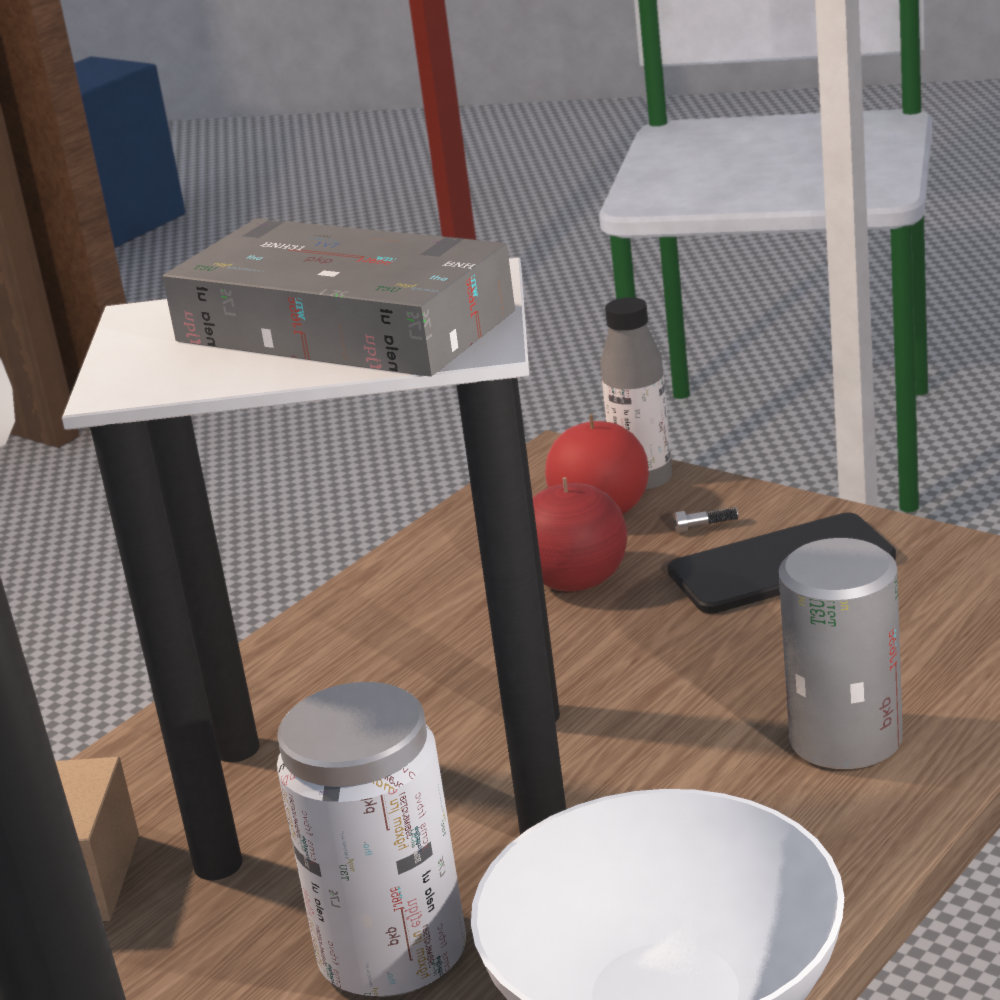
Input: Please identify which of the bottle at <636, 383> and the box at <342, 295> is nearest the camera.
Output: the box
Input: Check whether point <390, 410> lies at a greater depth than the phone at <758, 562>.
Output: yes
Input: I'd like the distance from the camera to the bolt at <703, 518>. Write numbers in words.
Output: one hundred forty-six centimetres
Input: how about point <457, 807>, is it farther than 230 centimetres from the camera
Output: no
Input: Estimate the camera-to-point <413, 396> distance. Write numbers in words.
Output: three hundred forty-nine centimetres
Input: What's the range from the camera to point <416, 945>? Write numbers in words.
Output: one hundred six centimetres
